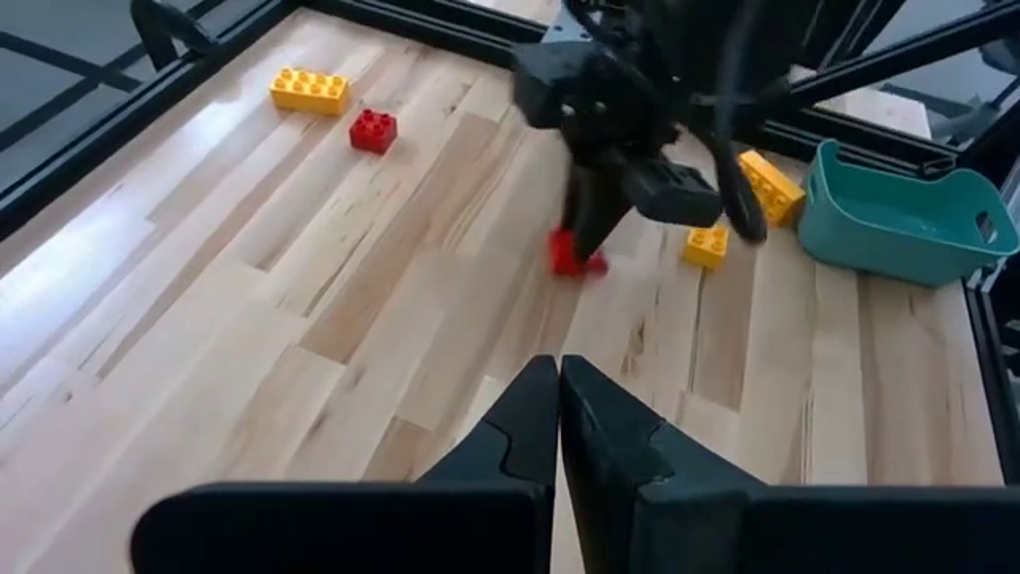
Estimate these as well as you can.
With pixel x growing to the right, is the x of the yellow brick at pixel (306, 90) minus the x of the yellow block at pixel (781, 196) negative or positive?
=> negative
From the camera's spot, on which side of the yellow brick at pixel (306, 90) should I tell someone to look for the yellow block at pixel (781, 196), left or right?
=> right
